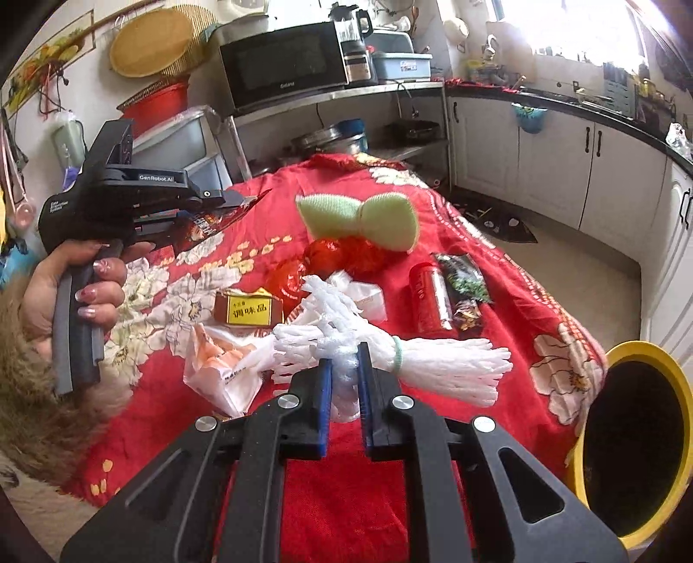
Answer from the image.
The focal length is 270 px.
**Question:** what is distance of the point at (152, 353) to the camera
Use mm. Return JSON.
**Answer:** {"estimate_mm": 259}

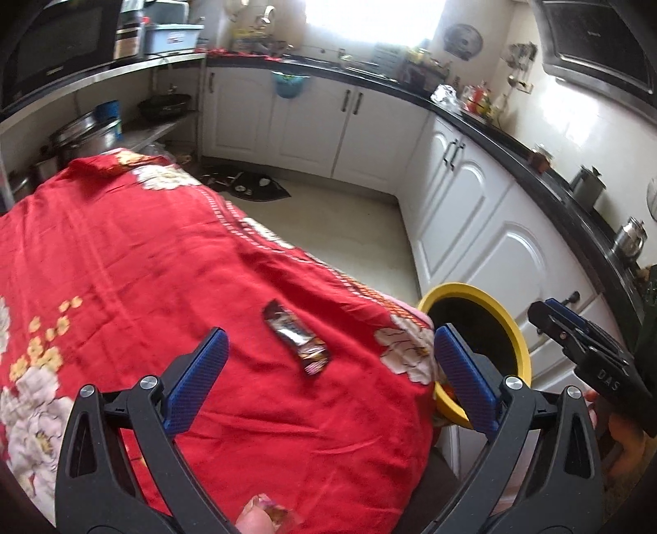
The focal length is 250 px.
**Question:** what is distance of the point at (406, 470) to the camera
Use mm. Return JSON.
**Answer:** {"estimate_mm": 163}

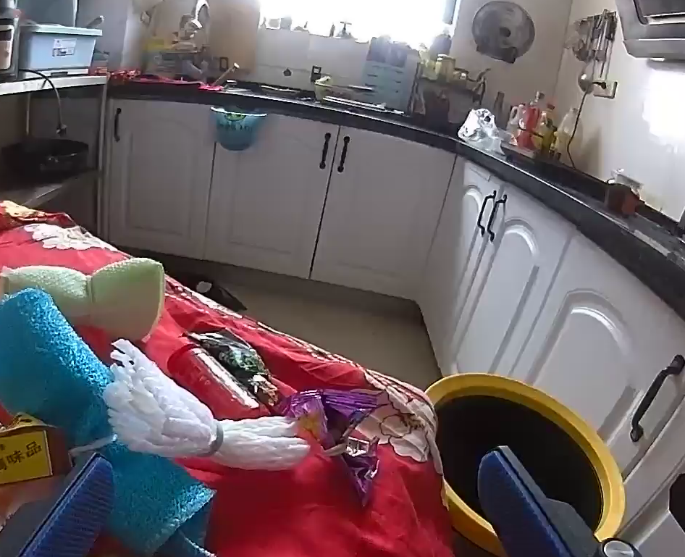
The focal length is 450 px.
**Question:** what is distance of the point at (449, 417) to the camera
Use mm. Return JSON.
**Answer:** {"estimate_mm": 514}

